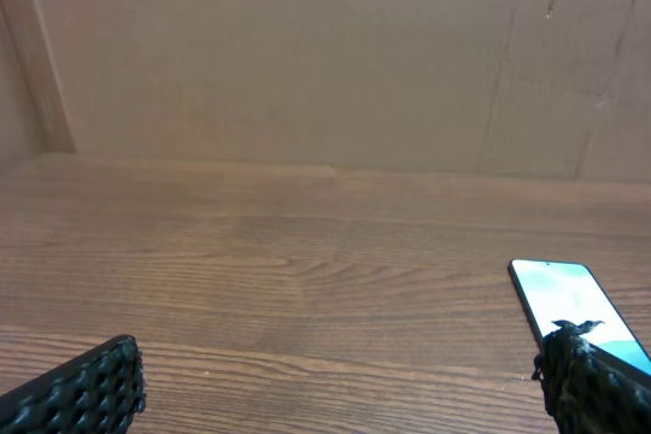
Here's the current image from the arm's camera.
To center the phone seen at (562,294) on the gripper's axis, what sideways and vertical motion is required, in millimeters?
Right: 211 mm, then down: 147 mm.

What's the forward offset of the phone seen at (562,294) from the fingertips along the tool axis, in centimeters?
About 21.7 cm.

